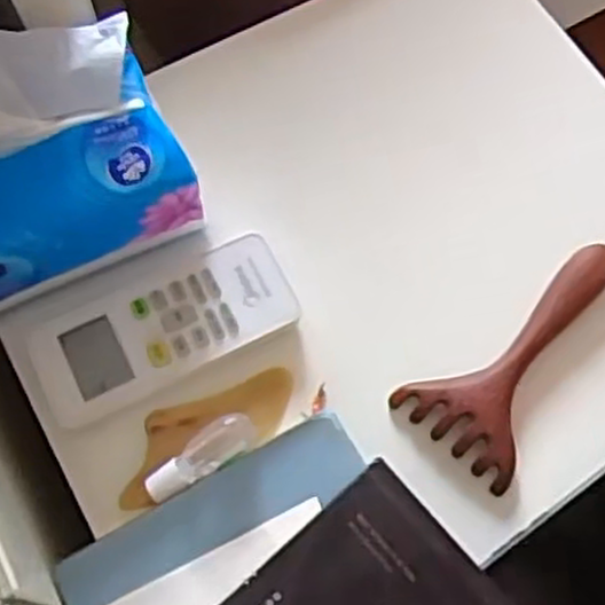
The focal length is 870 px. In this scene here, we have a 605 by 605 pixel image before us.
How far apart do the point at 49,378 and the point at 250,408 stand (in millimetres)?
99

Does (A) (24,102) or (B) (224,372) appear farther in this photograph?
(B) (224,372)

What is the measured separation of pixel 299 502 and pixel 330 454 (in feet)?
0.09

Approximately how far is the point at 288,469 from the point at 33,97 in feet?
0.69

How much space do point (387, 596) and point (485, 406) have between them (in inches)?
4.07

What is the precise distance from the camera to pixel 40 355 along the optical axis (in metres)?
0.43

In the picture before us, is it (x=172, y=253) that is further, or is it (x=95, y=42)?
(x=172, y=253)

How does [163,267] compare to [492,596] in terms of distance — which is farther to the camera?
[163,267]

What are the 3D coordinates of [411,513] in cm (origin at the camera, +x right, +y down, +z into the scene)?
(4.8, 9.3, 39.5)

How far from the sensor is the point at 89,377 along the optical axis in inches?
16.67

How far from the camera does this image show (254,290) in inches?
17.44

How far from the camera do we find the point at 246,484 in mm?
411

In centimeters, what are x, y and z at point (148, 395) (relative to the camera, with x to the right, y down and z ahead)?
(-7.6, 4.6, 43.1)

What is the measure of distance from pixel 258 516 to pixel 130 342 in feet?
0.34

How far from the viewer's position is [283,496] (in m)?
0.41

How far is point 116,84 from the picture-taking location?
1.335 ft

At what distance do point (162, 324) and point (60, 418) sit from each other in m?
0.07

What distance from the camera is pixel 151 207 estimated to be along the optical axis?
418mm

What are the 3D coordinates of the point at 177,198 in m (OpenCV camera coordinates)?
(-0.061, -0.050, 0.419)

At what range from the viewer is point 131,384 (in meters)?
0.42

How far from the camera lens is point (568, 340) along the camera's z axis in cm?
47.0
